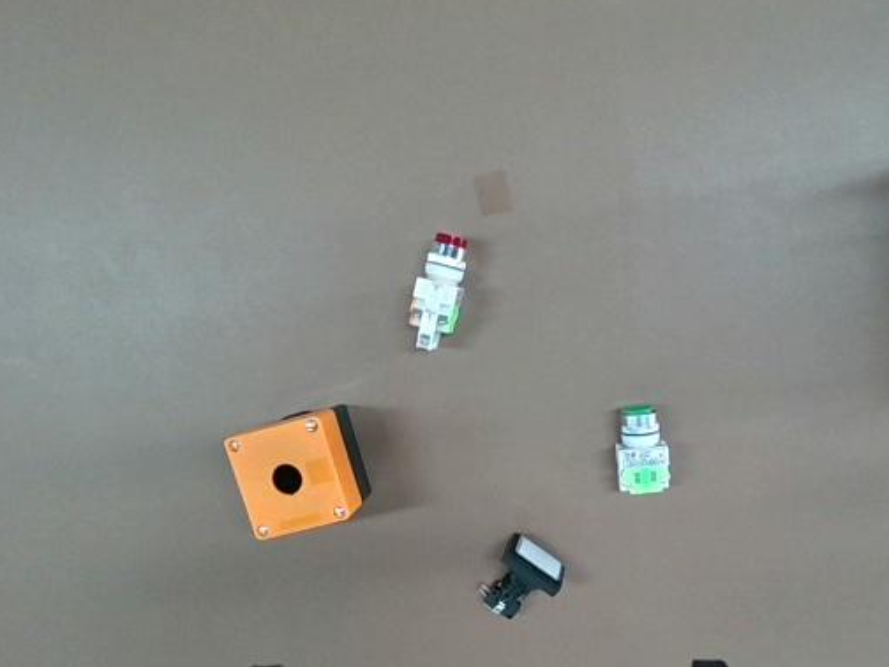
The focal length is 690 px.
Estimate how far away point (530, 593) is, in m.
0.55
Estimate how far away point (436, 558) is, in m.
0.55
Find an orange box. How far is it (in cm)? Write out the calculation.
Pixel: (297, 466)
Endpoints: (240, 492), (360, 456)
Apparent size = √((360 − 240)² + (492 − 456)²) = 125 px
True size ≈ 8.7 cm
Distance from the camera = focal length × true size / apparent size = 690 × 8.7 / 125 = 48.0 cm
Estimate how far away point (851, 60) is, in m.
0.48
